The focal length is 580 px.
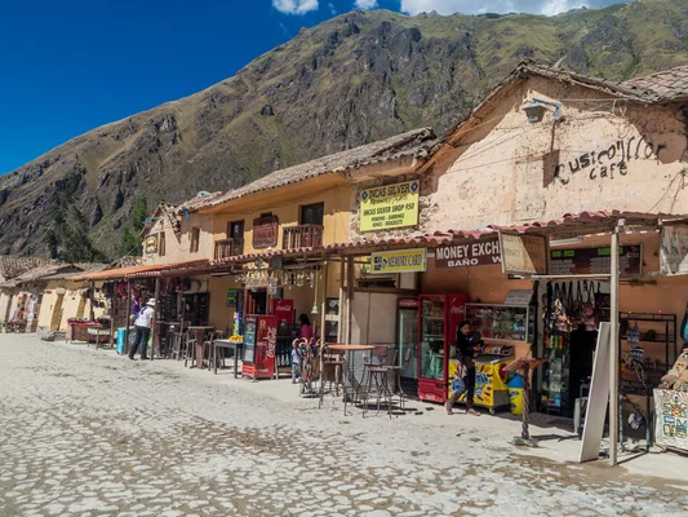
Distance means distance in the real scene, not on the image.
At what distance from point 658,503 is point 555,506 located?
1034mm

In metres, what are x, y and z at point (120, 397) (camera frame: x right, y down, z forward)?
(-4.15, 2.58, 10.86)

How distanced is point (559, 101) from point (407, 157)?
3918 mm

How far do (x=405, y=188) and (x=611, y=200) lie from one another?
18.6 ft

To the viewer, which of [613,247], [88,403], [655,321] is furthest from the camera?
[88,403]

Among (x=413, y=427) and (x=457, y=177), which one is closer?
(x=413, y=427)

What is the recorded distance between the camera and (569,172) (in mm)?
10630

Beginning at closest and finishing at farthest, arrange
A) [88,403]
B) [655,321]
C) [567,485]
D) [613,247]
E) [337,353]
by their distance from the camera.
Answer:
1. [567,485]
2. [613,247]
3. [655,321]
4. [88,403]
5. [337,353]

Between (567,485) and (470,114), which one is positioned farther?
(470,114)

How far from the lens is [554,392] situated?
32.8 ft

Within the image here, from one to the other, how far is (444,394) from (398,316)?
2.35 m

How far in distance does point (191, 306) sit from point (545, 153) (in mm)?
13676

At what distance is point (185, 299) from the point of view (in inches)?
794

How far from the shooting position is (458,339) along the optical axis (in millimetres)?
10156

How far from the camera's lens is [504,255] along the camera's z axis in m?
7.65

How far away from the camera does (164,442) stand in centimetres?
741

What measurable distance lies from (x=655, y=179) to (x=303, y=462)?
6842mm

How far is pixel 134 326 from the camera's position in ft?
61.9

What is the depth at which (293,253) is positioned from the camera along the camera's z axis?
496 inches

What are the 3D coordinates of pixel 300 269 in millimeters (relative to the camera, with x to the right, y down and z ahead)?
(-1085, 272, 14413)

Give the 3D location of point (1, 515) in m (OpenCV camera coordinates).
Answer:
(-2.76, 2.07, 4.74)

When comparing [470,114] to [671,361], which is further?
[470,114]

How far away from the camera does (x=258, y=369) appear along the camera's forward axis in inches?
533
